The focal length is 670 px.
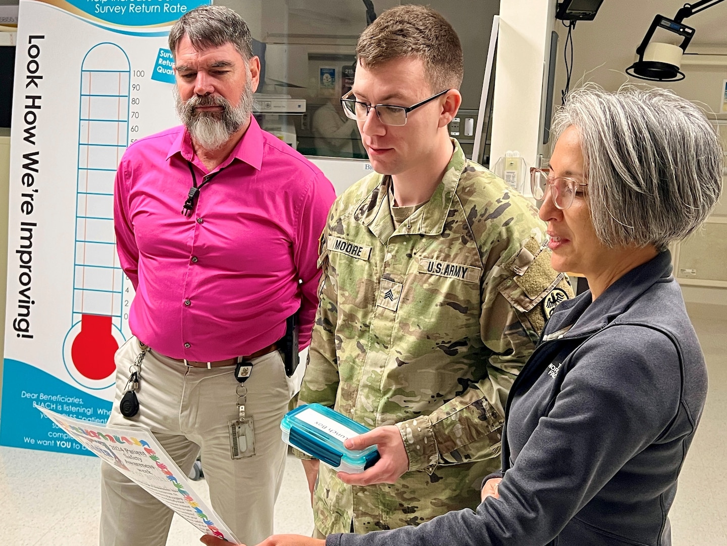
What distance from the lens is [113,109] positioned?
319 cm

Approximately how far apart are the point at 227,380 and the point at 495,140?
1.83 m

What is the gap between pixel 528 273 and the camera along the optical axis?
1.28 m

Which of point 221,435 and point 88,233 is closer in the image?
point 221,435

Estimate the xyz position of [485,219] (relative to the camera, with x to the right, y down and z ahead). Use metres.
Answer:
(0.24, -0.11, 1.33)

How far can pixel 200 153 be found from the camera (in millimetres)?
1989

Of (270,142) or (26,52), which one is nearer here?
(270,142)

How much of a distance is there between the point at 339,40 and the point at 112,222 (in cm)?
153

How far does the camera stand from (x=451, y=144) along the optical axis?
1.44m

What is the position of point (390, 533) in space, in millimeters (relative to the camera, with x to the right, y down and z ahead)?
(40, 380, 984)

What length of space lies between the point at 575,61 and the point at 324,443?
262 inches

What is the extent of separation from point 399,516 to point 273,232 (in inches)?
34.2

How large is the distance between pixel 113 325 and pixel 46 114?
1068mm

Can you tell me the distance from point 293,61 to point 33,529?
2.55m

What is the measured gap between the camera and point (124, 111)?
3.17 metres

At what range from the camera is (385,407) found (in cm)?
137

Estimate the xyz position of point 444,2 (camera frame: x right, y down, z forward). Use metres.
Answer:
(0.46, -1.56, 3.88)

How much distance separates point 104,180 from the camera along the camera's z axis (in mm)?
3225

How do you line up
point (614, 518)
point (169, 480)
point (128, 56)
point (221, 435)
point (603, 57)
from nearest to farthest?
point (614, 518), point (169, 480), point (221, 435), point (128, 56), point (603, 57)

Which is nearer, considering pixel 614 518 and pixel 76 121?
pixel 614 518

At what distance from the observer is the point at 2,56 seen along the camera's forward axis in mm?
3705

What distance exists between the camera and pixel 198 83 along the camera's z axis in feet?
6.29

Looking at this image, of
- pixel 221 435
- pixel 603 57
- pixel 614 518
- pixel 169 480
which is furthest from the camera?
pixel 603 57
